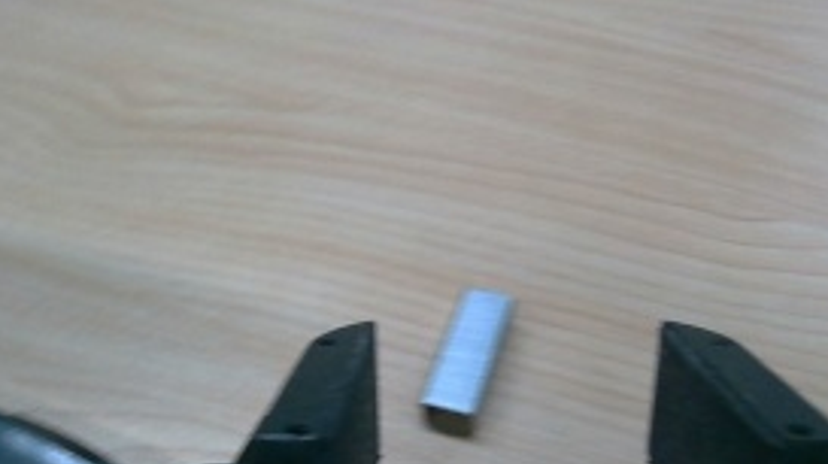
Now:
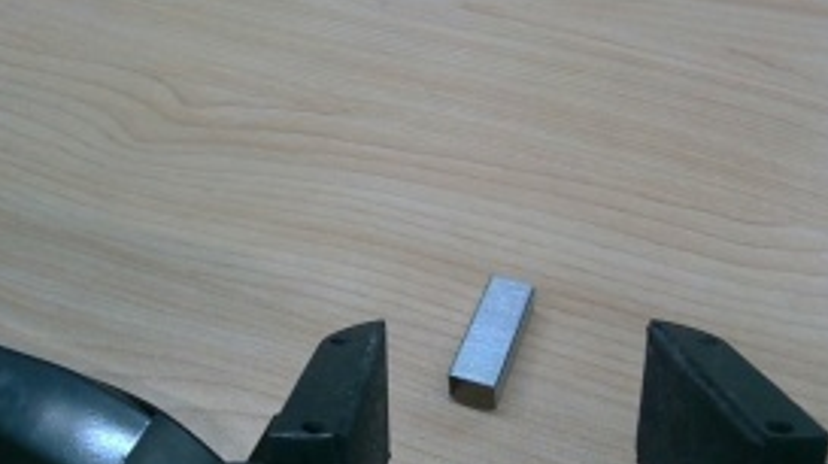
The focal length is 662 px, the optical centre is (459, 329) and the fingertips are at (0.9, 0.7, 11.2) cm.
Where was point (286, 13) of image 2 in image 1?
[239, 1]
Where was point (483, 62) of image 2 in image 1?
[451, 50]
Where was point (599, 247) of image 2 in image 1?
[580, 250]
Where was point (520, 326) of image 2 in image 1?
[498, 342]
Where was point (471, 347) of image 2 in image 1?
[444, 368]
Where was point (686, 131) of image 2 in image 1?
[669, 121]
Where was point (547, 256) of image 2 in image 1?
[525, 262]
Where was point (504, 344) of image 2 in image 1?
[481, 363]
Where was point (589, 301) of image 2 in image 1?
[573, 312]
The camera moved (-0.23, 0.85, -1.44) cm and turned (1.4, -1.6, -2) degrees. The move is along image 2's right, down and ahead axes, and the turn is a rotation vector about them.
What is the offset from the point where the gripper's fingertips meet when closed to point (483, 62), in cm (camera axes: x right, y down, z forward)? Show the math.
In image 1: (451, 50)
Lens distortion: small
Without the rotation = (451, 50) rotated by (-1.4, 1.6, 2) degrees = (479, 69)
Disparity in y = 69 - 62 = 7 px, too small to triangulate
Depth by eye ≈ 26.5 cm
Right of the camera = (x - centre x) × depth / focal length = (483 - 459) × 26.5 / 662 = 1.0 cm
Down from the camera = (y - centre y) × depth / focal length = (62 - 329) × 26.5 / 662 = -10.7 cm
From the fingertips = (right, down, depth) - fingertips = (1.0, -10.7, 26.5) - (0.9, 0.7, 11.2) = (0.1, -11.4, 15.3) cm
Between the fingers? no
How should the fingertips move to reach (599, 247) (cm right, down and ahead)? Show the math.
In image 1: (580, 250)
Lens distortion: small
Without the rotation = (580, 250) rotated by (-1.4, 1.6, 2) degrees = (601, 271)
Disparity in y = 271 - 247 = 24 px
Pixels from centre = 271 - 329 = -58 px
Depth = (focal length × move down - pixels from centre × move ahead) / disparity = (662 × 0.85 - (-58) × (-1.44)) / 24 = (562.7 - 83.52) / 24 = 479.18 / 24 = 20.0 cm
Right of the camera = (x - centre x) × depth / focal length = (599 - 459) × 20.0 / 662 = 4.2 cm
Down from the camera = (y - centre y) × depth / focal length = (247 - 329) × 20.0 / 662 = -2.5 cm
From the fingertips = (right, down, depth) - fingertips = (4.2, -2.5, 20.0) - (0.9, 0.7, 11.2) = (3.3, -3.2, 8.8) cm
Between the fingers? no
